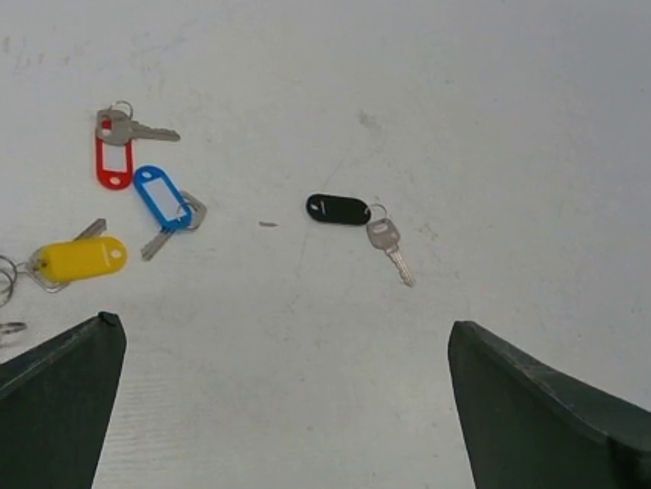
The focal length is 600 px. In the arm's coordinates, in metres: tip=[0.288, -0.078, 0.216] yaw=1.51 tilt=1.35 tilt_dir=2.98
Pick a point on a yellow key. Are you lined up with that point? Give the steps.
Yellow key: at (93, 255)
Where the gripper would land if it went straight down: (151, 443)
Offset right in the picture: about -0.044 m
Offset up in the picture: about 0.100 m
Picture right, in the arm's axes = (cos(yaw), sin(yaw)) = (cos(1.51), sin(1.51)) = (0.061, 0.998)
Picture up, in the arm's axes = (-sin(yaw), cos(yaw)) = (-0.998, 0.061)
Move = offset right * picture right + offset up * picture up = -0.044 * (0.061, 0.998) + 0.100 * (-0.998, 0.061) = (-0.102, -0.038) m
New position = tip + move = (0.288, -0.078) + (-0.102, -0.038) = (0.186, -0.116) m
Distance to move = sqrt((-0.102)^2 + (-0.038)^2) = 0.109 m
Lined up (within 0.02 m)? 0.109 >= 0.02, so no
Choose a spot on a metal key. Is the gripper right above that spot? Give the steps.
Metal key: at (382, 231)
Where the gripper would land if it went straight down: (151, 443)
Offset right in the picture: about 0.144 m
Offset up in the picture: about 0.155 m
Picture right, in the arm's axes = (cos(yaw), sin(yaw)) = (cos(1.51), sin(1.51)) = (0.061, 0.998)
Picture up, in the arm's axes = (-sin(yaw), cos(yaw)) = (-0.998, 0.061)
Move = offset right * picture right + offset up * picture up = 0.144 * (0.061, 0.998) + 0.155 * (-0.998, 0.061) = (-0.146, 0.153) m
New position = tip + move = (0.288, -0.078) + (-0.146, 0.153) = (0.142, 0.075) m
Distance to move = sqrt((-0.146)^2 + 0.153^2) = 0.211 m
Lined up (within 0.02 m)? 0.211 >= 0.02, so no
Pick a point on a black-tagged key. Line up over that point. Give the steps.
Black-tagged key: at (333, 210)
Where the gripper would land if it went straight down: (151, 443)
Offset right in the picture: about 0.104 m
Offset up in the picture: about 0.161 m
Picture right, in the arm's axes = (cos(yaw), sin(yaw)) = (cos(1.51), sin(1.51)) = (0.061, 0.998)
Picture up, in the arm's axes = (-sin(yaw), cos(yaw)) = (-0.998, 0.061)
Move = offset right * picture right + offset up * picture up = 0.104 * (0.061, 0.998) + 0.161 * (-0.998, 0.061) = (-0.154, 0.114) m
New position = tip + move = (0.288, -0.078) + (-0.154, 0.114) = (0.134, 0.036) m
Distance to move = sqrt((-0.154)^2 + 0.114^2) = 0.192 m
Already lined up (within 0.02 m)? 0.192 >= 0.02, so no
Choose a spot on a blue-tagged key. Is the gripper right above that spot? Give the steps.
Blue-tagged key: at (164, 200)
Where the gripper would land if it went straight down: (151, 443)
Offset right in the picture: about -0.010 m, after correcting for the viewing angle (in raw pixels, the point is right of the landing spot)
Offset up in the picture: about 0.143 m
Picture right, in the arm's axes = (cos(yaw), sin(yaw)) = (cos(1.51), sin(1.51)) = (0.061, 0.998)
Picture up, in the arm's axes = (-sin(yaw), cos(yaw)) = (-0.998, 0.061)
Move = offset right * picture right + offset up * picture up = -0.010 * (0.061, 0.998) + 0.143 * (-0.998, 0.061) = (-0.143, -0.001) m
New position = tip + move = (0.288, -0.078) + (-0.143, -0.001) = (0.145, -0.079) m
Distance to move = sqrt((-0.143)^2 + (-0.001)^2) = 0.143 m
Lined up (within 0.02 m)? 0.143 >= 0.02, so no
